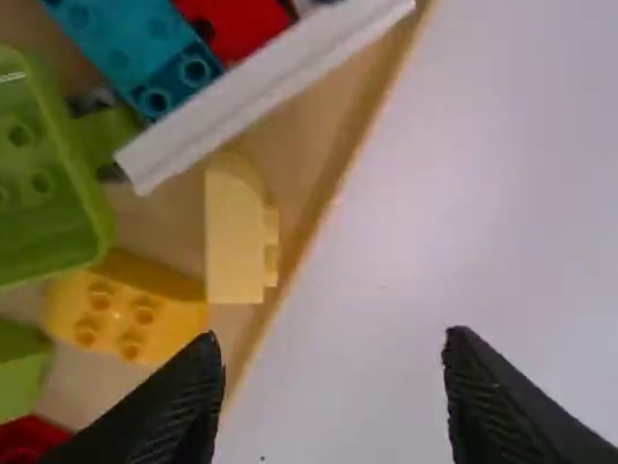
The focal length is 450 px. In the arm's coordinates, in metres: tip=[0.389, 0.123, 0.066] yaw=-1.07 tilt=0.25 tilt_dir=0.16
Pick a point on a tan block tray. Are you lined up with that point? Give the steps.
Tan block tray: at (303, 148)
Where the gripper would land: (316, 227)
Error right in the picture: about -0.004 m
Error up in the picture: about 0.032 m
Picture right, in the arm's axes = (cos(yaw), sin(yaw)) = (cos(-1.07), sin(-1.07)) = (0.480, -0.877)
Picture up, in the arm's axes = (-sin(yaw), cos(yaw)) = (0.877, 0.480)
Move = error right * picture right + error up * picture up = -0.004 * (0.480, -0.877) + 0.032 * (0.877, 0.480) = (0.026, 0.019) m
New position = tip + move = (0.389, 0.123) + (0.026, 0.019) = (0.415, 0.142) m
Length of the move = sqrt(0.026^2 + 0.019^2) = 0.032 m
Lined up (within 0.02 m)? 0.032 >= 0.02, so no
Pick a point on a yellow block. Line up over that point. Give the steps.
Yellow block: at (131, 308)
Where the gripper would land: (316, 227)
Error right in the picture: about -0.070 m
Error up in the picture: about -0.023 m
Picture right, in the arm's axes = (cos(yaw), sin(yaw)) = (cos(-1.07), sin(-1.07)) = (0.480, -0.877)
Picture up, in the arm's axes = (-sin(yaw), cos(yaw)) = (0.877, 0.480)
Move = error right * picture right + error up * picture up = -0.070 * (0.480, -0.877) + (-0.023) * (0.877, 0.480) = (-0.054, 0.050) m
New position = tip + move = (0.389, 0.123) + (-0.054, 0.050) = (0.335, 0.173) m
Length of the move = sqrt((-0.054)^2 + 0.050^2) = 0.074 m
Lined up already (within 0.02 m)? 0.074 >= 0.02, so no
